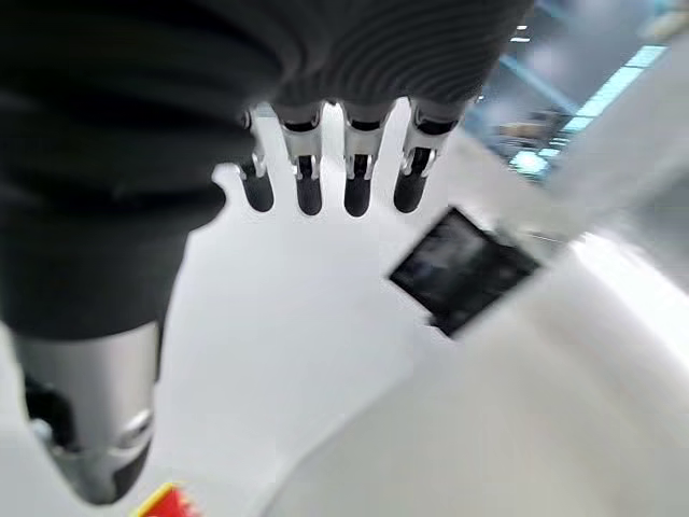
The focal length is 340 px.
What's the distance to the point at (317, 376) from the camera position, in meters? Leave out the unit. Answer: 0.857
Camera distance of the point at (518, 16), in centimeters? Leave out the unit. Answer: 6.7
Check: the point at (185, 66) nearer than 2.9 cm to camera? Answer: nope
